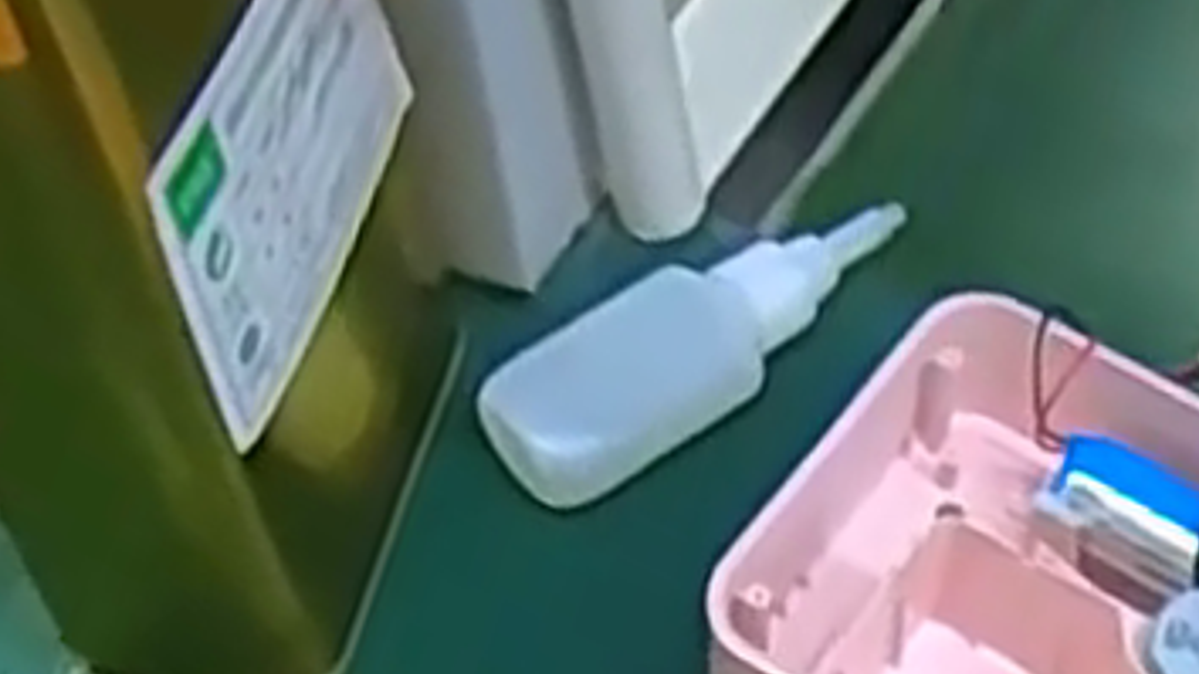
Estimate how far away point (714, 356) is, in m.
0.501
